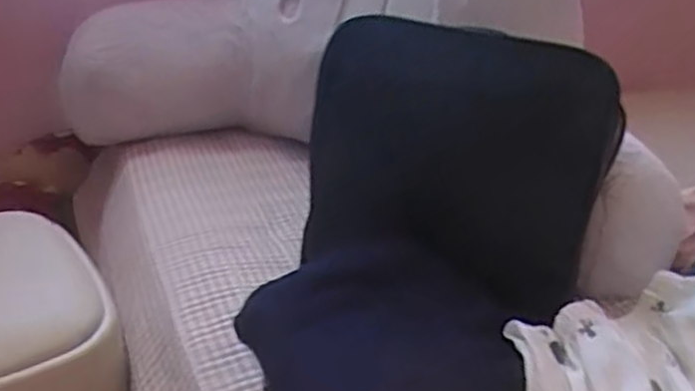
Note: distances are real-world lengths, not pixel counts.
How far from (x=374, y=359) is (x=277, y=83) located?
631 millimetres

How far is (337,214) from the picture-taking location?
733 mm

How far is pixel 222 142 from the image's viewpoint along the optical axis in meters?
1.248

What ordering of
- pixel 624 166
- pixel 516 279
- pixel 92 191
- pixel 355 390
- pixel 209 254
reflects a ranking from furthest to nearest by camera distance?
pixel 92 191, pixel 209 254, pixel 624 166, pixel 516 279, pixel 355 390

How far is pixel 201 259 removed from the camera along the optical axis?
0.864m

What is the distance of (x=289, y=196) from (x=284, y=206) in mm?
34

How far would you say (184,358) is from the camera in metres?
0.714

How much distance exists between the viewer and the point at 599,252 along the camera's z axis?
771 millimetres

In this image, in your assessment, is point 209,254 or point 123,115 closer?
point 209,254

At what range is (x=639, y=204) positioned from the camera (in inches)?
30.95

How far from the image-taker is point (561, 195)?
71.2 cm

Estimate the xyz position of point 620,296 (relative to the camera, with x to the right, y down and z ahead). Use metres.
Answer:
(0.282, 0.104, 0.811)

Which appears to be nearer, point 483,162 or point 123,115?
point 483,162

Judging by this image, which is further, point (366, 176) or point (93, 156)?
point (93, 156)

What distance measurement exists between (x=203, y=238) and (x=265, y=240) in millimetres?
75

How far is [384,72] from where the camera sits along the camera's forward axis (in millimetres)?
734

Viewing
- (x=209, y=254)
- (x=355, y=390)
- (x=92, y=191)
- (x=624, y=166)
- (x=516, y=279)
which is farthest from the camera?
(x=92, y=191)

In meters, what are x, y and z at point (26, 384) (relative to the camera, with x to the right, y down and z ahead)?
(-0.285, 0.168, 0.687)

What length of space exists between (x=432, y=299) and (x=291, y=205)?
38.0cm

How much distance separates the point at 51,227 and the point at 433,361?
0.594 metres

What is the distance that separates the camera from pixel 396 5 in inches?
35.55

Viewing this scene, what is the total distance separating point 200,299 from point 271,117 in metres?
0.507

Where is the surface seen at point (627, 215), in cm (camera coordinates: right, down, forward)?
(27.7, 2.0, 77.8)
